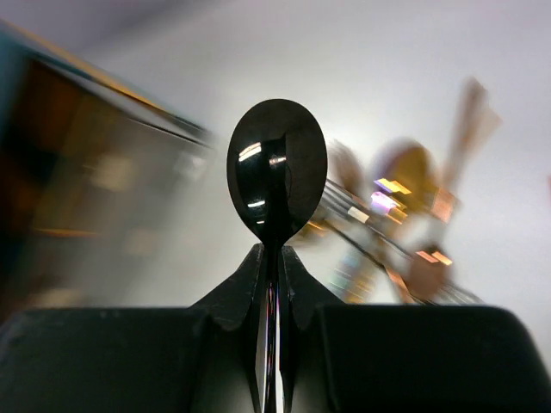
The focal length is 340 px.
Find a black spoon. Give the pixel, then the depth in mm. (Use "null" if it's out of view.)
(275,172), 130 mm

